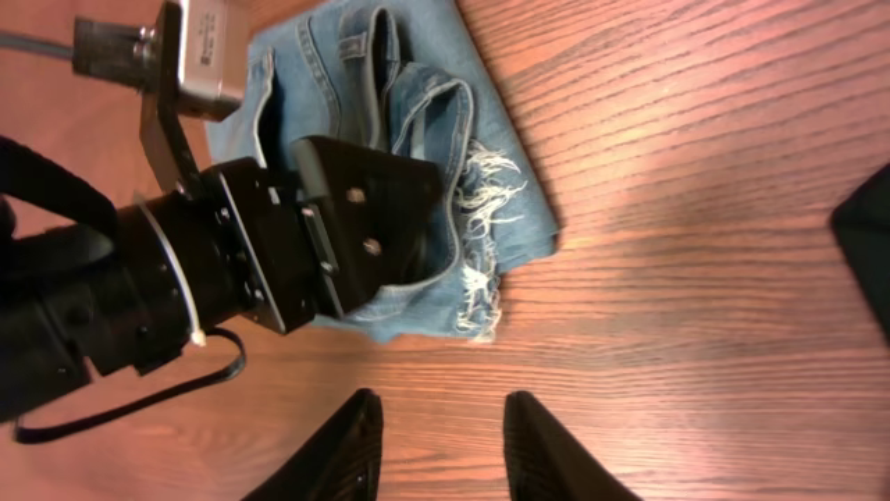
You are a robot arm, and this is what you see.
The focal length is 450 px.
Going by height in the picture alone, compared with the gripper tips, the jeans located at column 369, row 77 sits higher.
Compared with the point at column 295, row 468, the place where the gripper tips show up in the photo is higher.
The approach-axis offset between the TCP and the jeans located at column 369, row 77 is 0.239 m.
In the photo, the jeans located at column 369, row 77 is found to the left of the gripper.
